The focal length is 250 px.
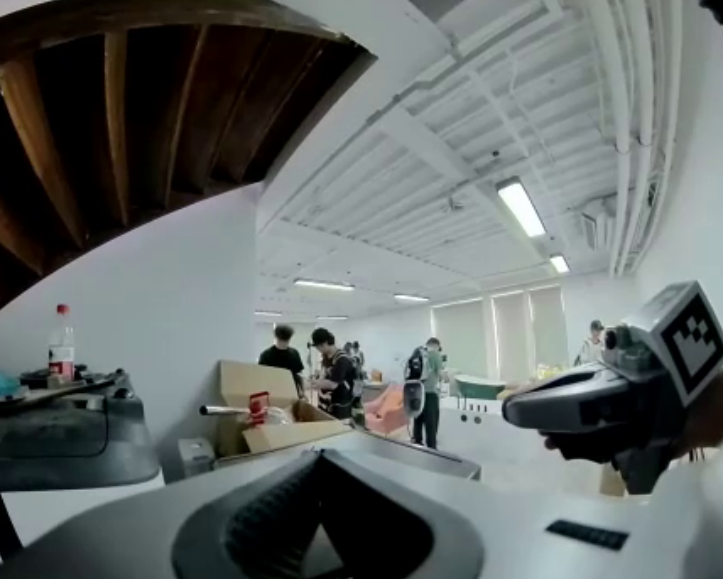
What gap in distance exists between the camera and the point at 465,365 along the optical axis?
5886 mm

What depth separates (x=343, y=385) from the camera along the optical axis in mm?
2345

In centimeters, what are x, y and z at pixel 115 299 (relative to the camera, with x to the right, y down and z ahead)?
(-136.9, 0.6, 104.1)

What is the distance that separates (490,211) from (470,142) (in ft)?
2.638

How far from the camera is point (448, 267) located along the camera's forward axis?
4.803 meters

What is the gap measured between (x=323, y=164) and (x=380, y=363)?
5.247 m

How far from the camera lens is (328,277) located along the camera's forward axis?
485.3 cm

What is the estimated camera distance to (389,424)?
3534mm

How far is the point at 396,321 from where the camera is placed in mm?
6315

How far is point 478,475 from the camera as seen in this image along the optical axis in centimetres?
56.8

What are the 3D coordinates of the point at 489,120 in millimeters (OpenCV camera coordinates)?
(906, -1181, 1606)

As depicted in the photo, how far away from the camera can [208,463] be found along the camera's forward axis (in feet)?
2.834

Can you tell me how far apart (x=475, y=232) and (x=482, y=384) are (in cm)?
348.6

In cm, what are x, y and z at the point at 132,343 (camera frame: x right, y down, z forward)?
(-129.5, 27.1, 107.3)

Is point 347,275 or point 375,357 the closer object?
point 347,275

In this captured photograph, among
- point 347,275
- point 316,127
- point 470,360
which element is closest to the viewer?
point 316,127

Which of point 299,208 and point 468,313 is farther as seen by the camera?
point 468,313

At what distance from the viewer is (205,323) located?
1.441 m

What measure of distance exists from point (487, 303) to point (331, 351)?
4.755 metres

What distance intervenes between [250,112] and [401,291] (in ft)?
15.770

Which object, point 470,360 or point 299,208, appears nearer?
point 299,208

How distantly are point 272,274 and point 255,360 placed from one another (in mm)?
2962

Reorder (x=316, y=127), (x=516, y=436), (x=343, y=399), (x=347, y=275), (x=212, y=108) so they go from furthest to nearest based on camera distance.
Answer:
1. (x=347, y=275)
2. (x=516, y=436)
3. (x=343, y=399)
4. (x=316, y=127)
5. (x=212, y=108)
